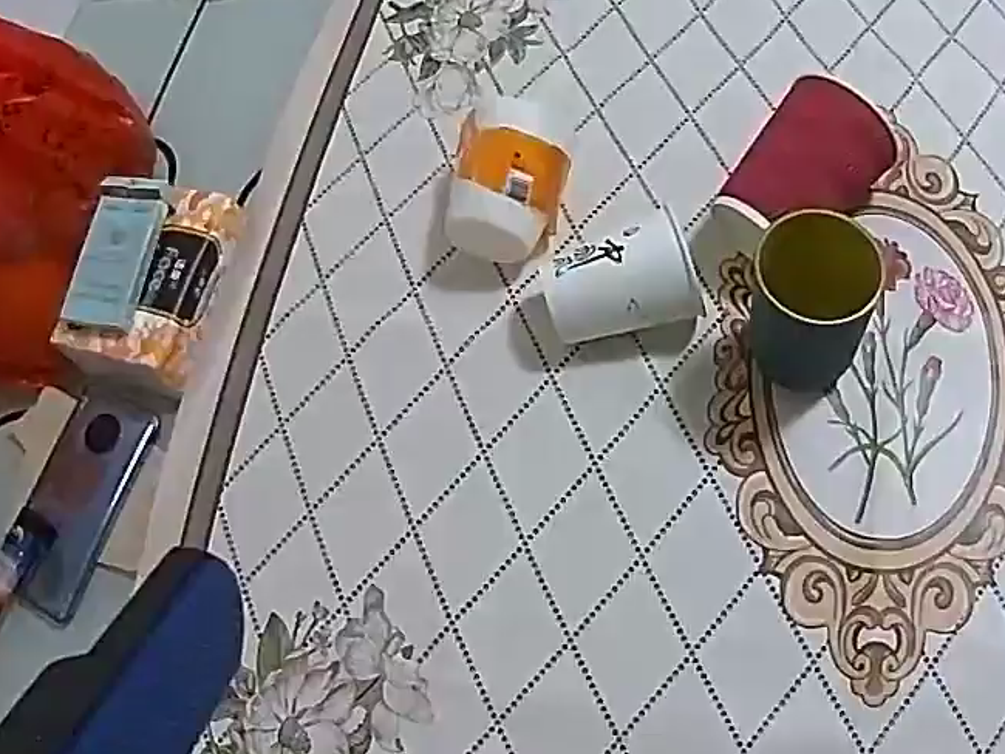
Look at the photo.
Question: If the dark green cup at pixel (818,263) were nudged toward the picture's centre line, which way would it travel, right or left?
Answer: left

Question: If the image centre were the origin and the x-axis pointed right, would the dark green cup at pixel (818,263)'s x value be positive or negative?
Answer: positive

